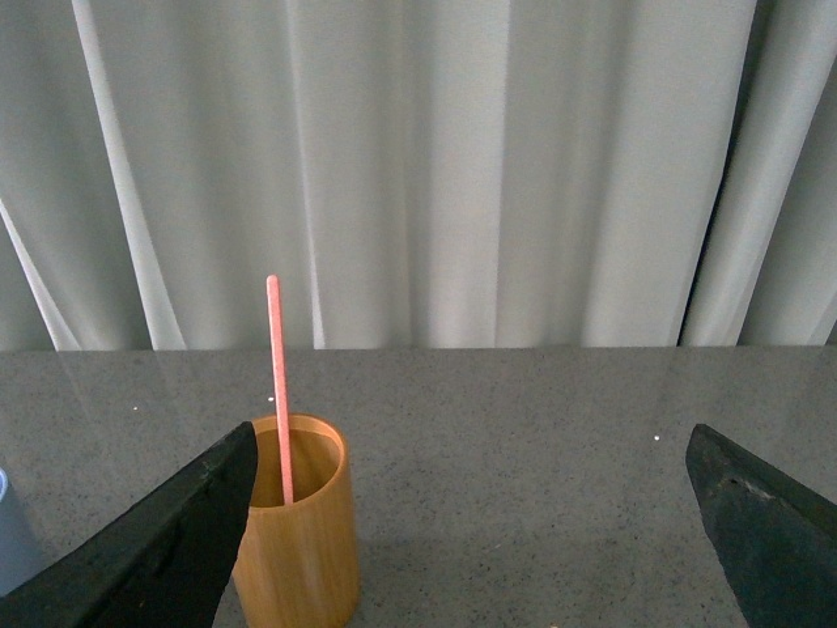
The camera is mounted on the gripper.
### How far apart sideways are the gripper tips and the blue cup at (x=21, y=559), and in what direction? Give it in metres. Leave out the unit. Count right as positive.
-0.266

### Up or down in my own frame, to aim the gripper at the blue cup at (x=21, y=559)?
down

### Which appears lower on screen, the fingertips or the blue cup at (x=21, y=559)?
the blue cup at (x=21, y=559)

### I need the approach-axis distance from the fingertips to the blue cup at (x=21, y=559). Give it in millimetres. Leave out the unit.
136

